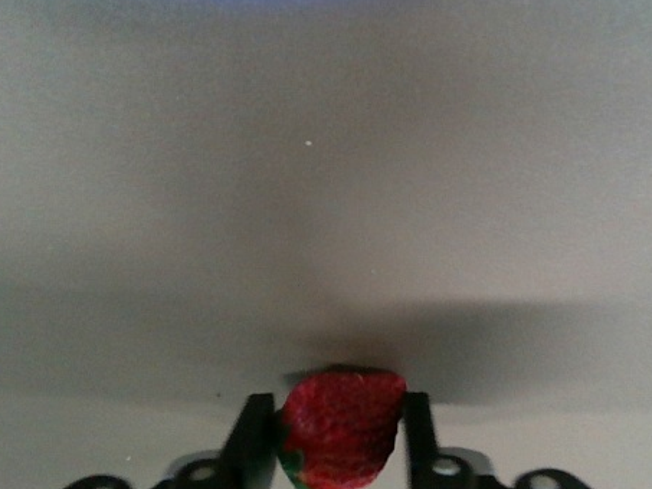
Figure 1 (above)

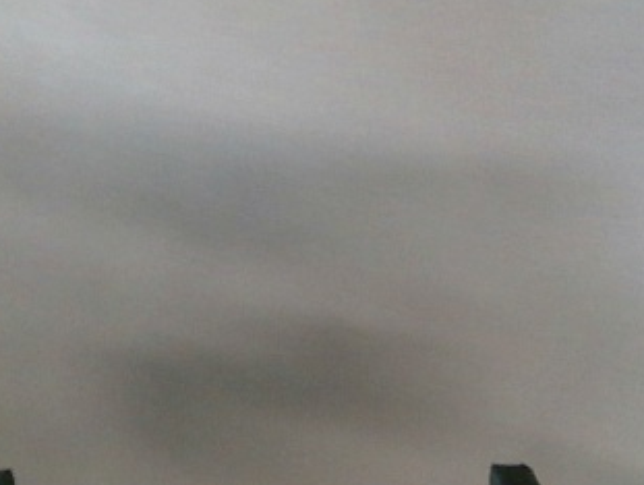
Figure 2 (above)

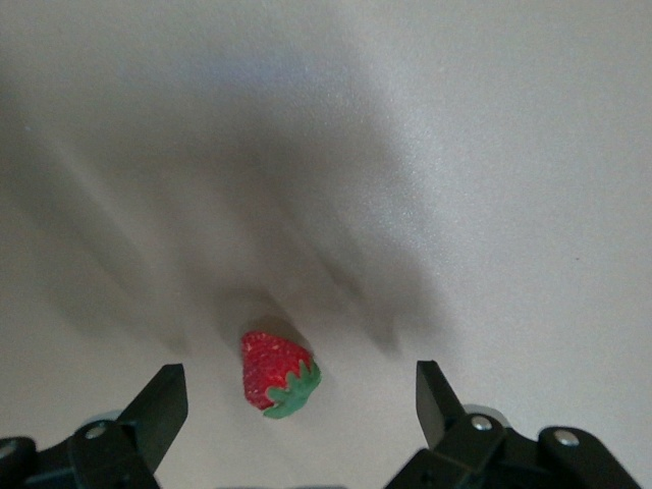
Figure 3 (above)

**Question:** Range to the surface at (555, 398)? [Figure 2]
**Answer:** 26.1 cm

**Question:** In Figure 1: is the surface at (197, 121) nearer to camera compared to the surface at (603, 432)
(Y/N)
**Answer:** Y

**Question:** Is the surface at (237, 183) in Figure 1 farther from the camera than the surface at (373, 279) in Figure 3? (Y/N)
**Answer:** N

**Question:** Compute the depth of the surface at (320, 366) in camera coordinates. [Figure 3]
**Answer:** 17.4 cm

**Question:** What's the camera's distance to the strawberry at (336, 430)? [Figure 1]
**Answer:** 14.3 cm

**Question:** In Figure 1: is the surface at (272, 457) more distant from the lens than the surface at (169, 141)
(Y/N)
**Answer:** Y

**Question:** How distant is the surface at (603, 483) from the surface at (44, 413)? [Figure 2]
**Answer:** 20.8 cm

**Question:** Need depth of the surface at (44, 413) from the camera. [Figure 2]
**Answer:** 32.1 cm

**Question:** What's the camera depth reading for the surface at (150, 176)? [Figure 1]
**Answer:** 13.0 cm

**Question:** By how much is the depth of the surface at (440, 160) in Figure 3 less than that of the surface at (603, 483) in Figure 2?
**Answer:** 10.2 cm

